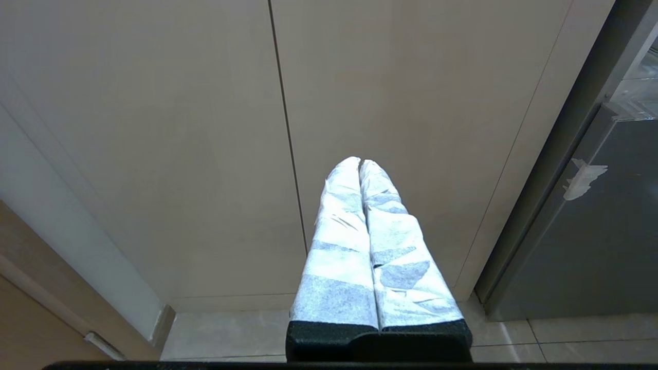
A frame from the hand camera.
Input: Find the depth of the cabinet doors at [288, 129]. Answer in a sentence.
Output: The camera sees the cabinet doors at [288, 129] at a depth of 0.630m.
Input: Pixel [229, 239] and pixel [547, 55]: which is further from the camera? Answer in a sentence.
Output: Between pixel [547, 55] and pixel [229, 239], the one that lies farther from the camera is pixel [229, 239].
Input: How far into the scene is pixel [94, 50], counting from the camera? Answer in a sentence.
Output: The depth of pixel [94, 50] is 0.498m.
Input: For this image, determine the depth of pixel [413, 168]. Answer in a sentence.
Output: Pixel [413, 168] appears at a camera distance of 0.710m.
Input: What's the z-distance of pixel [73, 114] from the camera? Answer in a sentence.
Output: The scene depth at pixel [73, 114] is 0.567m.
